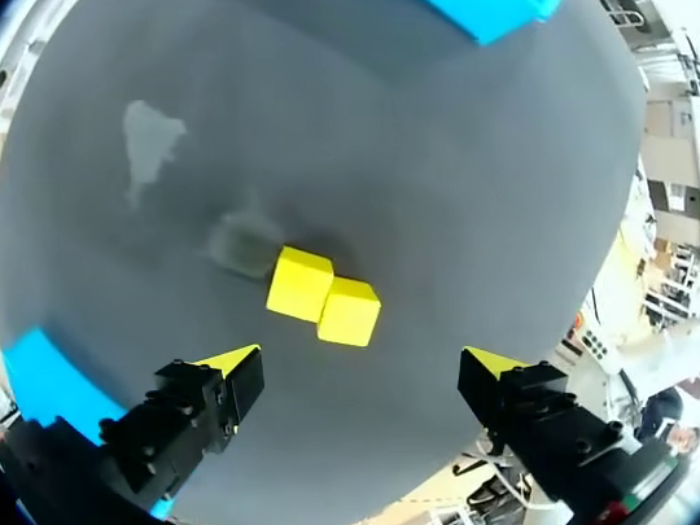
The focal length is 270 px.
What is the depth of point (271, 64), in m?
0.14
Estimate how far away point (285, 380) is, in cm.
18.7
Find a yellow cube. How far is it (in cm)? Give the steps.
Location: (351, 309)
Edges: (324, 305), (375, 321)
Span in pixels = √((375 − 324)² + (321 − 305)²) = 53 px
Physical span ≈ 3.1 cm
Distance from the camera = focal length × physical span / span in pixels = 270 × 3.1 / 53 = 15.8 cm
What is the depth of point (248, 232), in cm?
15.8
